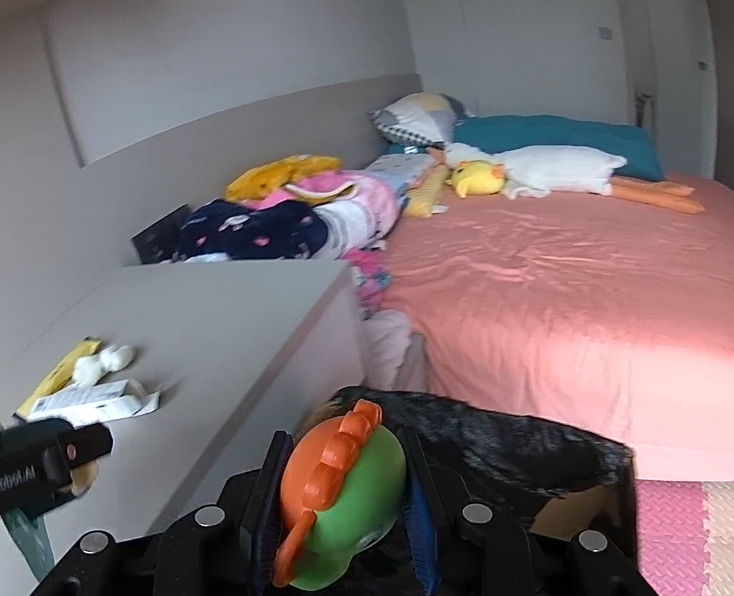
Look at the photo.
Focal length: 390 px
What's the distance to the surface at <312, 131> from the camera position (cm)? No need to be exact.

Roughly 127 cm.

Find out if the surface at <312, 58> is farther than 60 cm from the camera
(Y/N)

Y

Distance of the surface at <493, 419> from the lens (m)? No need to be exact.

Looks like 0.34 m.

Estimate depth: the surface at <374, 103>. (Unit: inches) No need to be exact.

The surface at <374, 103> sits about 70 in away.

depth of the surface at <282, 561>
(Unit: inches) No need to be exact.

I'd say 3 in.

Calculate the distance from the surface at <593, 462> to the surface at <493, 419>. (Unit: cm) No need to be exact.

Somewhere around 11 cm.

